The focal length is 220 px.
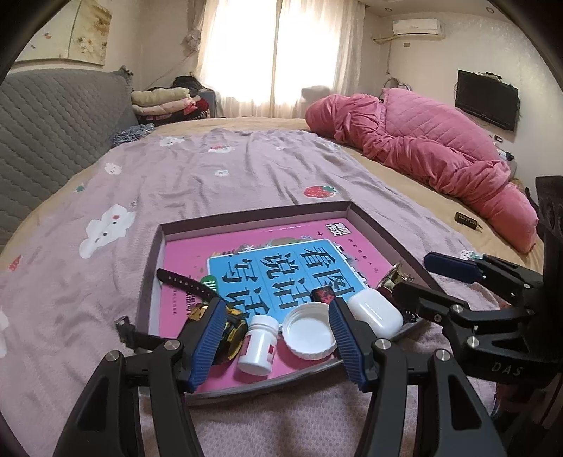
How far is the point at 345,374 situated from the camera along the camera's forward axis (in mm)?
158

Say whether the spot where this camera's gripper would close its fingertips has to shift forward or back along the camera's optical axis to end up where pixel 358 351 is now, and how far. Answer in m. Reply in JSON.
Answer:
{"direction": "back", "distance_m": 0.058}

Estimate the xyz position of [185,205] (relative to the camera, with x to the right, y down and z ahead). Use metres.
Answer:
(-0.176, -0.076, 0.373)

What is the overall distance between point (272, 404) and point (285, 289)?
120 mm

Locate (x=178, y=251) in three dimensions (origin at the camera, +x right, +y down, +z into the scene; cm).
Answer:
(-13.2, 0.7, 26.3)

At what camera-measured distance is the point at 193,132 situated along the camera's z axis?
92.9cm

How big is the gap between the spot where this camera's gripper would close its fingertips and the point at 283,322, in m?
0.05

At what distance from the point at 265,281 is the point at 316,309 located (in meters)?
0.07

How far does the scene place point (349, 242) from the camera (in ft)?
0.98

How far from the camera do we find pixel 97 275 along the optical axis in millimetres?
212

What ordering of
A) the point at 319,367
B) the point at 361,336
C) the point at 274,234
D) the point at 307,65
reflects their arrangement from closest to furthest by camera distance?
1. the point at 361,336
2. the point at 319,367
3. the point at 274,234
4. the point at 307,65

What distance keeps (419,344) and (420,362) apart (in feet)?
0.51

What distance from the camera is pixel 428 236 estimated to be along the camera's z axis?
32.8 centimetres

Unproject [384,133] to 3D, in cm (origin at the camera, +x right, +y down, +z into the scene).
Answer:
(43.8, -47.1, 73.8)

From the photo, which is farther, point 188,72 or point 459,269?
point 188,72

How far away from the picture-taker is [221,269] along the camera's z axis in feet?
0.80

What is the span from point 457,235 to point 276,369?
0.45 m

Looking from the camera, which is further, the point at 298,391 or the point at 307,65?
the point at 307,65

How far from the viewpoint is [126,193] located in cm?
38.8

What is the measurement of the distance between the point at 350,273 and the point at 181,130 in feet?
4.05

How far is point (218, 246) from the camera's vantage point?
10.93 inches

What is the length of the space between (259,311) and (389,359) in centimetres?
15.3

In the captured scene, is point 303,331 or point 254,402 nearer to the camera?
point 254,402

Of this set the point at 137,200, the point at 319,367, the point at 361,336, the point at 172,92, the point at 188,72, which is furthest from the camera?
the point at 188,72

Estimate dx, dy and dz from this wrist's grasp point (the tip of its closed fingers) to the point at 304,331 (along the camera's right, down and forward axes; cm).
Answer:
(2.1, 3.7, 4.0)

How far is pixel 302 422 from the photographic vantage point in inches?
5.00

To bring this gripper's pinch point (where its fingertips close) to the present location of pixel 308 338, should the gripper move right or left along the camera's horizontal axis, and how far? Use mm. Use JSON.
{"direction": "right", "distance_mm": 24}
